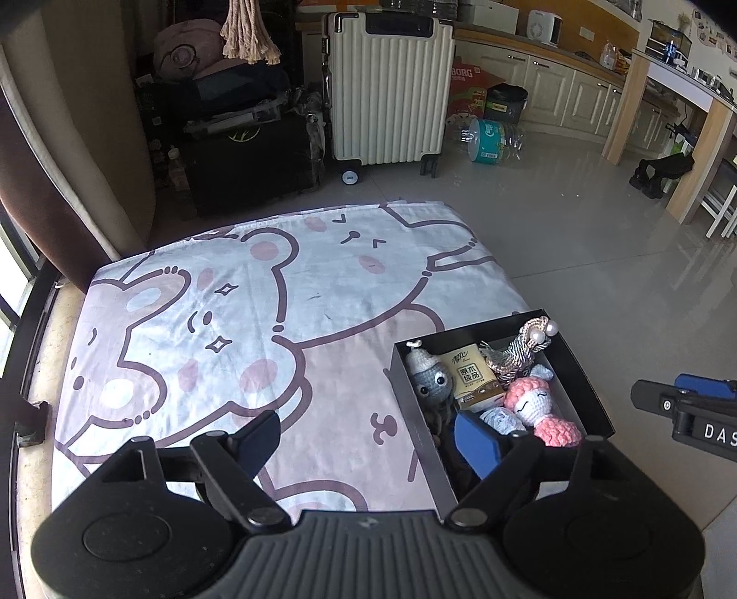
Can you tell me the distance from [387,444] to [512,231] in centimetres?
76.8

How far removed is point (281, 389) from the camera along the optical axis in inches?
15.07

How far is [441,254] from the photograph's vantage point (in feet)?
1.73

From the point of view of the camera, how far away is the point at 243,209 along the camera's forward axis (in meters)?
0.86

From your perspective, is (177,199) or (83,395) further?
(177,199)

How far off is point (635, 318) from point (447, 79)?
0.84 metres

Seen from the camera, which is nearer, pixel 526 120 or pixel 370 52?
pixel 370 52

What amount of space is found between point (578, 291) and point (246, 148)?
3.014 ft

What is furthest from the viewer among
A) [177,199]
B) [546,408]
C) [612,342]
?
[177,199]

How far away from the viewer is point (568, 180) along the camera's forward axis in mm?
1136

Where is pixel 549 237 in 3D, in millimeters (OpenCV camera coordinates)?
(529, -290, 872)

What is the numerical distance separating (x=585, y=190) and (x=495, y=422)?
127.9 cm

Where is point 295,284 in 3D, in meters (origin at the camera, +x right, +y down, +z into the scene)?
(-0.104, -0.074, 0.482)

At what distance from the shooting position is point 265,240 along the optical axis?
0.54 meters

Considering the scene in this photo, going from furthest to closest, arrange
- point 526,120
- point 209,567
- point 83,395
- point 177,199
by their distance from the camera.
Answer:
1. point 526,120
2. point 177,199
3. point 83,395
4. point 209,567

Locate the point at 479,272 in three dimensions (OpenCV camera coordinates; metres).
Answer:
(0.173, -0.100, 0.508)

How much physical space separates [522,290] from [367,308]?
45.8 centimetres

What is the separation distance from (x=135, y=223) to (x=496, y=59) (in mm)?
1570

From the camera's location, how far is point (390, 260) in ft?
1.69

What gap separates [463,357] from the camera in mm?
375

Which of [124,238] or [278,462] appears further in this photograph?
[124,238]

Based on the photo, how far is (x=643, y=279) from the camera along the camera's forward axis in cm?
80.5

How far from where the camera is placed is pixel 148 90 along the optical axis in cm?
69.4
